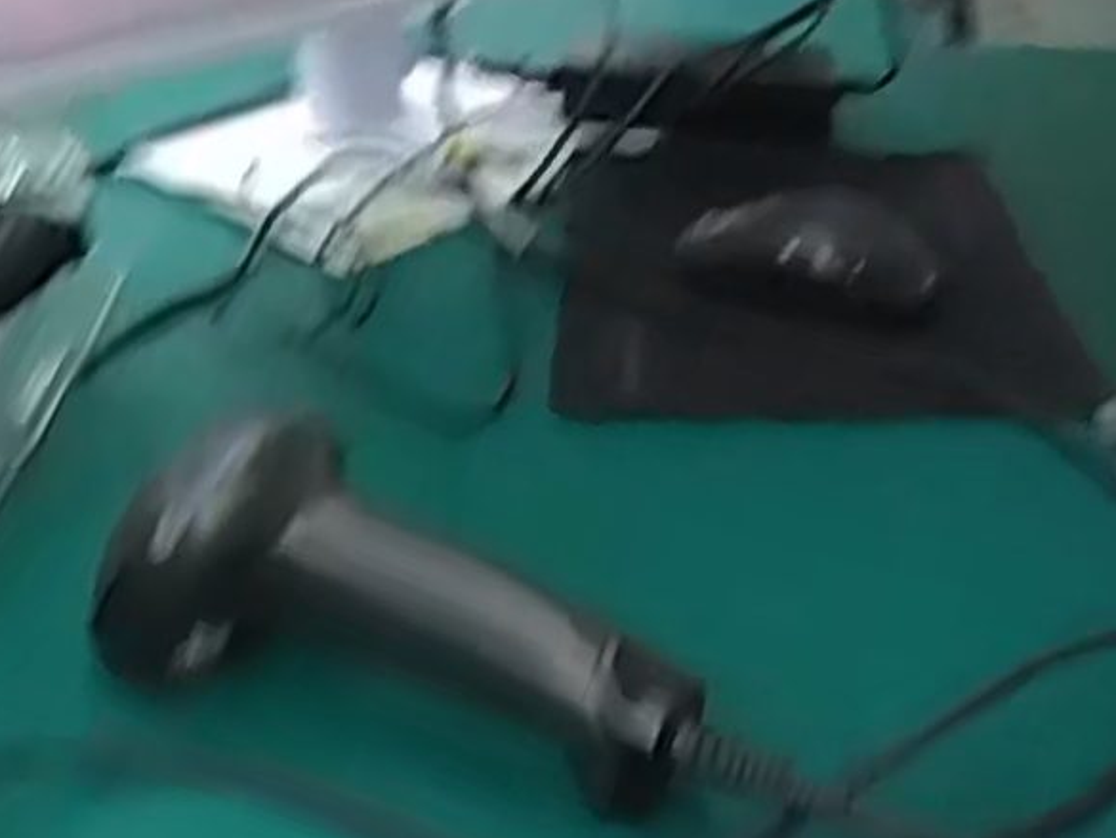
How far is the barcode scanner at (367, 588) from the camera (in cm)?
39.2
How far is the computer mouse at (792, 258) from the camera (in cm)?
62.7
